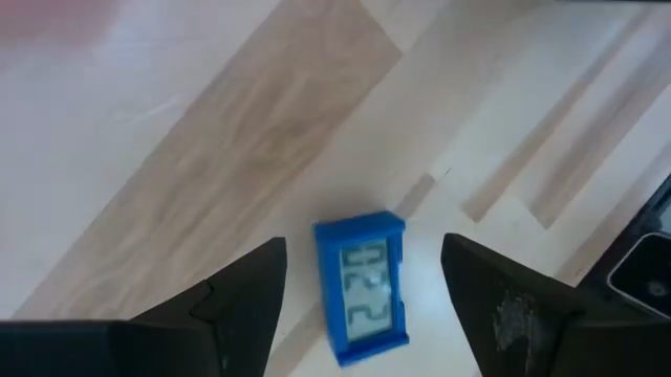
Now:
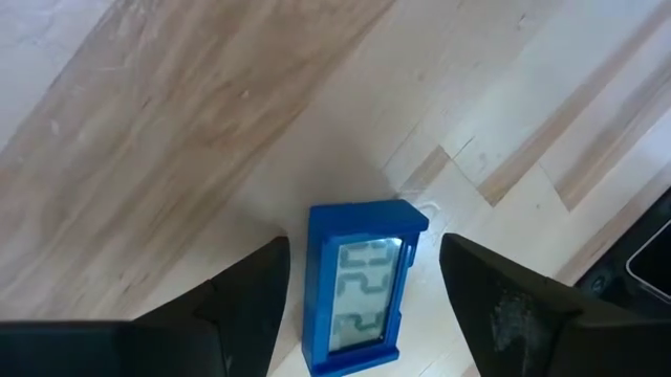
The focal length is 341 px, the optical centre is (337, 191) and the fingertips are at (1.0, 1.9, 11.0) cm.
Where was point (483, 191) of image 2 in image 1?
[467, 210]
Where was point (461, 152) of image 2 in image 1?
[444, 178]
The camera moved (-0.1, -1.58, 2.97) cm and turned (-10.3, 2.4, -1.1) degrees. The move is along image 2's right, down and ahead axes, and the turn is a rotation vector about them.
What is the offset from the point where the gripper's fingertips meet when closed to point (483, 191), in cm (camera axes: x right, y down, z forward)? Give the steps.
In image 1: (467, 210)
Lens distortion: small
Corrected for the turn = (467, 210) rotated by (10.3, -2.4, 1.1) degrees = (452, 151)
Disparity in y = 151 - 191 = -40 px
Pixels from centre = 151 - 191 = -40 px
Depth = (focal length * move down - pixels from centre * move ahead) / disparity = (341 * (-1.58) - (-40) * 2.97) / (-40) = (-538.78 - (-118.8)) / (-40) = -419.98 / (-40) = 10.5 cm
Right of the camera = (x - centre x) * depth / focal length = (483 - 337) * 10.5 / 341 = 4.5 cm
Down from the camera = (y - centre y) * depth / focal length = (191 - 191) * 10.5 / 341 = 0.0 cm
Offset = (right, down, depth) - fingertips = (4.5, 0.0, 10.5) - (1.0, 1.9, 11.0) = (3.5, -1.9, -0.5) cm
If I closed now, would that point be between the fingertips? no
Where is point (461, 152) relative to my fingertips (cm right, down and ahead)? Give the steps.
In image 1: (444, 178)
Lens distortion: small
Corrected for the turn = (444, 178) rotated by (10.3, -2.4, 1.1) degrees = (432, 118)
Disparity in y = 118 - 152 = -34 px
Pixels from centre = 118 - 191 = -73 px
Depth = (focal length * move down - pixels from centre * move ahead) / disparity = (341 * (-1.58) - (-73) * 2.97) / (-34) = (-538.78 - (-216.81)) / (-34) = -321.97 / (-34) = 9.5 cm
Right of the camera = (x - centre x) * depth / focal length = (461 - 337) * 9.5 / 341 = 3.5 cm
Down from the camera = (y - centre y) * depth / focal length = (152 - 191) * 9.5 / 341 = -1.1 cm
Offset = (right, down, depth) - fingertips = (3.5, -1.1, 9.5) - (1.0, 1.9, 11.0) = (2.5, -3.0, -1.5) cm
If I closed now, would that point be between the fingertips? no
